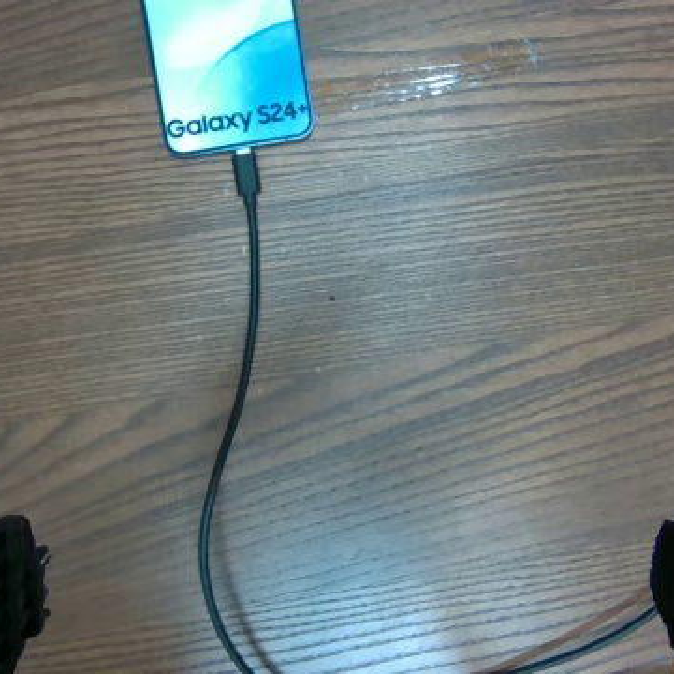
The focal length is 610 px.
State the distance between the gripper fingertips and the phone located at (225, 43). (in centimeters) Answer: Roughly 27.5 cm.
